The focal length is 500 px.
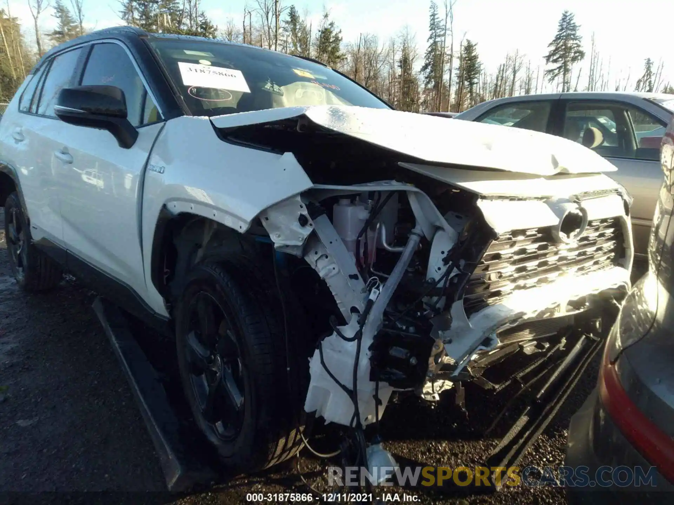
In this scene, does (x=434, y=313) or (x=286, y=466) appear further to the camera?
(x=286, y=466)

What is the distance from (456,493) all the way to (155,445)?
1.31 metres

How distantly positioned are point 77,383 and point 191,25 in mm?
25586

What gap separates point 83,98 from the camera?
231cm

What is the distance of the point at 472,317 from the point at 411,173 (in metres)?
0.57

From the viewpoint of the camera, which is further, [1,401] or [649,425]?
[1,401]

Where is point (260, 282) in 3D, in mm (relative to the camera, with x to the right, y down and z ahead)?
(-313, 125, 2055)

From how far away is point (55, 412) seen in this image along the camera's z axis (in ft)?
8.61

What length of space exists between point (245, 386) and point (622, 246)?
1.96 meters

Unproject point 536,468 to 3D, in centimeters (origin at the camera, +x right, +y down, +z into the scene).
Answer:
(89, 96, 222)

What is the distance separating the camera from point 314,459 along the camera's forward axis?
2268mm

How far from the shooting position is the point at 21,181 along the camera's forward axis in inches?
150

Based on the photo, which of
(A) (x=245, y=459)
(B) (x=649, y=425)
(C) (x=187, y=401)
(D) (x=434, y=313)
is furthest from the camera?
(C) (x=187, y=401)

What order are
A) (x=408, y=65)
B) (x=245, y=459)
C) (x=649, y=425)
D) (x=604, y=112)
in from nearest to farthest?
(x=649, y=425), (x=245, y=459), (x=604, y=112), (x=408, y=65)

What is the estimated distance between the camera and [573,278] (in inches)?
85.6

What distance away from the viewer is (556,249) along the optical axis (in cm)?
205

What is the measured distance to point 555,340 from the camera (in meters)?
2.35

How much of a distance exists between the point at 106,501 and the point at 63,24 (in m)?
52.2

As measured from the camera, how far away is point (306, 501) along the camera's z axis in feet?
6.62

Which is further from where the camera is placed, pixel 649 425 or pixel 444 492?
pixel 444 492

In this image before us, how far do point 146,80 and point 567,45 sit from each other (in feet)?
152

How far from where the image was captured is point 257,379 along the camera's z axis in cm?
191

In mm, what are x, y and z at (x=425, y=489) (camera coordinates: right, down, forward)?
(373, 992, 2092)
